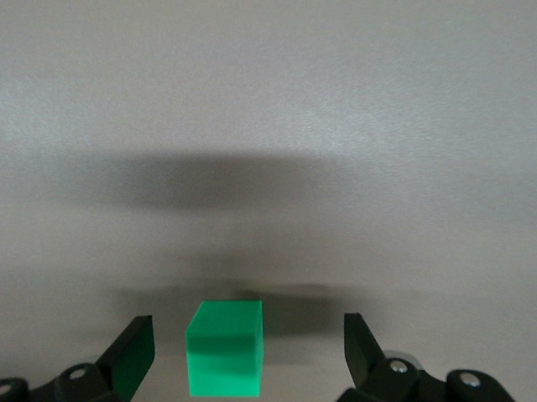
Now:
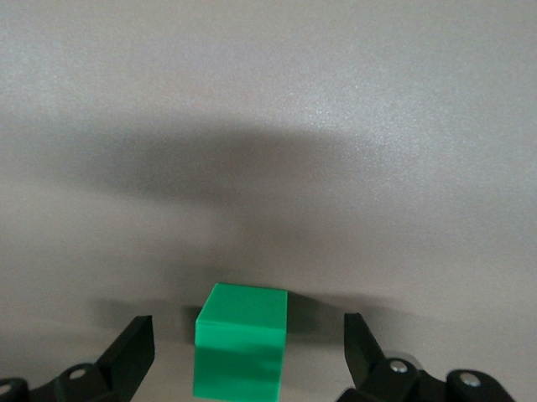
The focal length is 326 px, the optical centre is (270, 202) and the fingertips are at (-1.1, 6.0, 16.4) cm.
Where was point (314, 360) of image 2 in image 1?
[313, 348]
